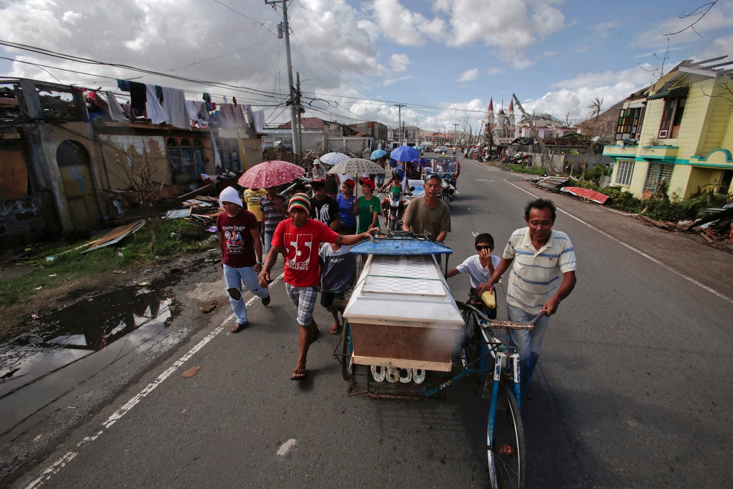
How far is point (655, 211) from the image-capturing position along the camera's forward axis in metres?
11.8

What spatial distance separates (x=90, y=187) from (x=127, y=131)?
8.64ft

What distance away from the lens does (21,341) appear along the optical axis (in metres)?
4.38

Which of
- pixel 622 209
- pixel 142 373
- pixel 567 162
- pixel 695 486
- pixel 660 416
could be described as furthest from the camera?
pixel 567 162

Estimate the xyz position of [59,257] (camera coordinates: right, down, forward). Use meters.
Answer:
(-6.70, 0.29, 7.25)

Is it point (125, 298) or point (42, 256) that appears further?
point (42, 256)

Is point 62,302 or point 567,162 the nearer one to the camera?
point 62,302

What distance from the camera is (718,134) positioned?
11820 mm

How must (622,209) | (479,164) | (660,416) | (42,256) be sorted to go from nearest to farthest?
(660,416), (42,256), (622,209), (479,164)

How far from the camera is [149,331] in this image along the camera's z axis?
15.1 ft

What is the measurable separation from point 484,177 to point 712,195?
48.8ft

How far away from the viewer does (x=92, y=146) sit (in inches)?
410

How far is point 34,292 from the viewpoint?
18.8 ft

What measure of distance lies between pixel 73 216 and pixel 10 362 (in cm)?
769

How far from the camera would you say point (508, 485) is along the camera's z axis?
221 cm

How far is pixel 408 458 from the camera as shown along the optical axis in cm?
258

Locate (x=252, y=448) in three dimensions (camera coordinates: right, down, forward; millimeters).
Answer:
(-914, 1642, 2672)

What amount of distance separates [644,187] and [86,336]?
772 inches

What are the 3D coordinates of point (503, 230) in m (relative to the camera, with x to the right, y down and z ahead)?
(3.90, -0.40, 9.48)

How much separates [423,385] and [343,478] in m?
0.88

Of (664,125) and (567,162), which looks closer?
(664,125)

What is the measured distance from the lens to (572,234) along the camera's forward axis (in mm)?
9391

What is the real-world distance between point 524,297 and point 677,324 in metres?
3.47
